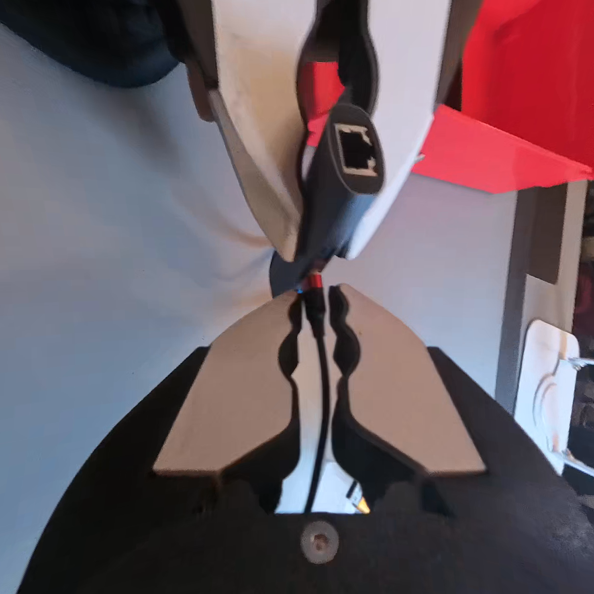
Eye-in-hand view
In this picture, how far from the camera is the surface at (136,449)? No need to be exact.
7 centimetres
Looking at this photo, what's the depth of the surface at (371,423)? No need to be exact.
7 centimetres
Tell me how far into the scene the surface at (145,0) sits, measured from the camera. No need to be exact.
19 centimetres
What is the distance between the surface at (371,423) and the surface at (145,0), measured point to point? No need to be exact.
25 centimetres
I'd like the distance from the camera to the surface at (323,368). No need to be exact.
20 centimetres
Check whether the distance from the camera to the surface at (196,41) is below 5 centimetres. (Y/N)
N
